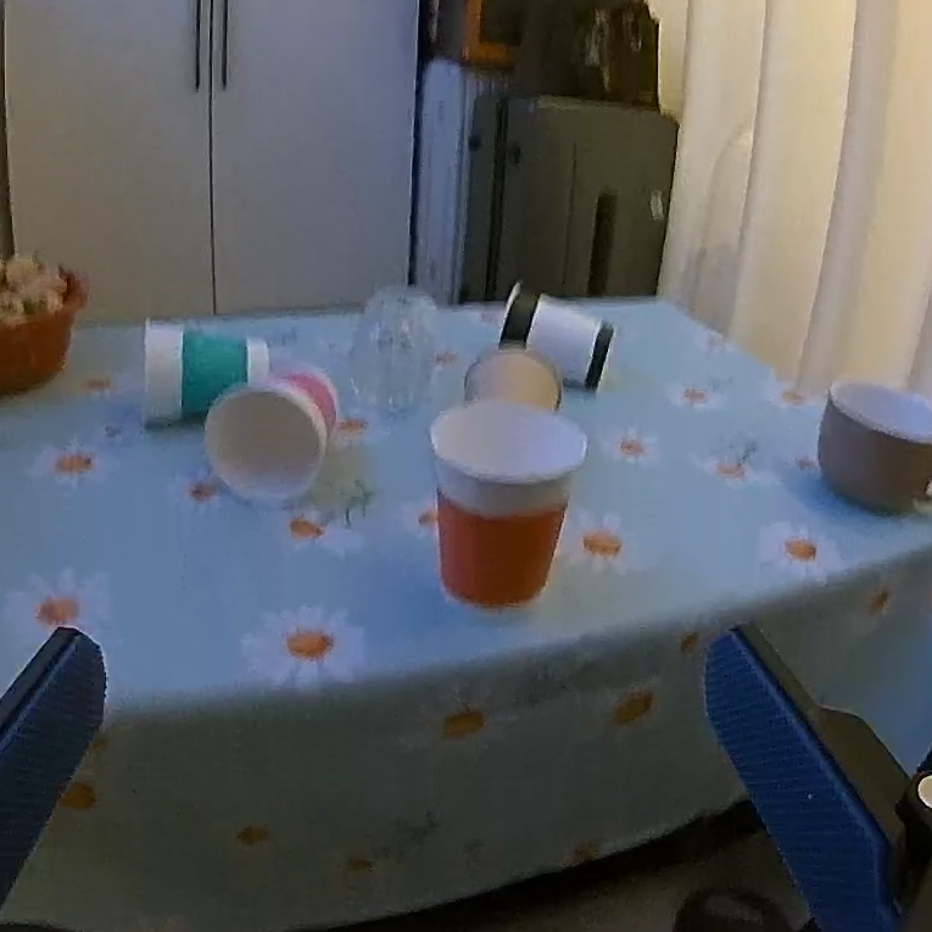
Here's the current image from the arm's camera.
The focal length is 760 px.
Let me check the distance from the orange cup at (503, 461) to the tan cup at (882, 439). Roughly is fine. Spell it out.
Twenty-nine centimetres
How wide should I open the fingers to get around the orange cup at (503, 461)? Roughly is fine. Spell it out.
Six centimetres
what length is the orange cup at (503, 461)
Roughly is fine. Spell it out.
Ten centimetres
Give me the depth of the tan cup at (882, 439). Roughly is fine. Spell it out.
Forty-three centimetres
